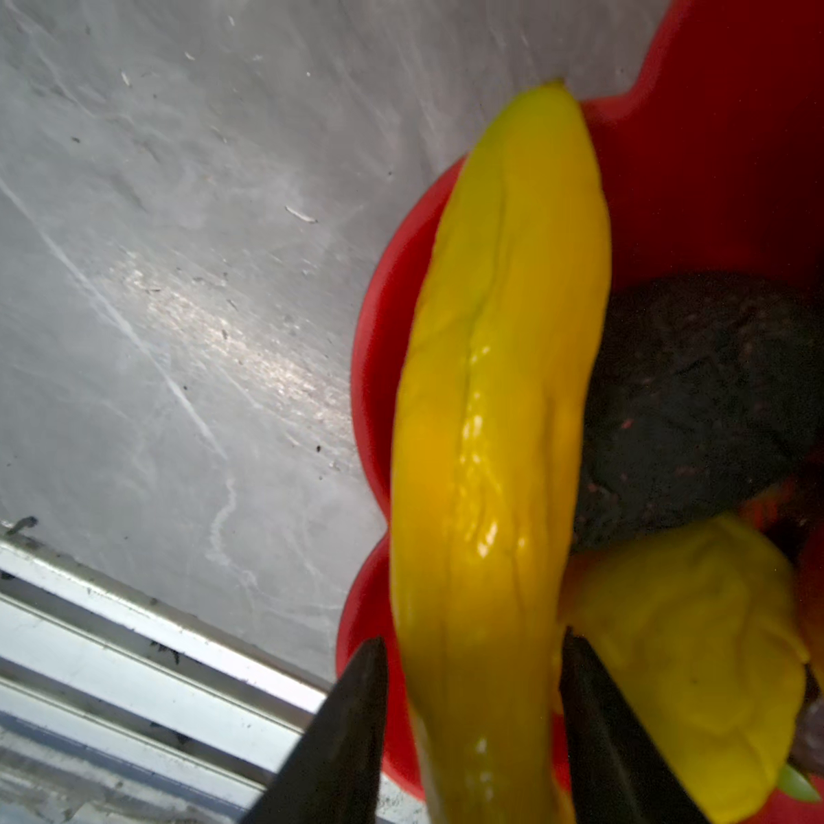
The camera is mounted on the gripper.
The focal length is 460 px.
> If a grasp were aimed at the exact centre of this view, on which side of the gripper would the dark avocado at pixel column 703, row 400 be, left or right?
right
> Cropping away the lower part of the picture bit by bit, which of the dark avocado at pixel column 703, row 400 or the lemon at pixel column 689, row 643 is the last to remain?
the dark avocado
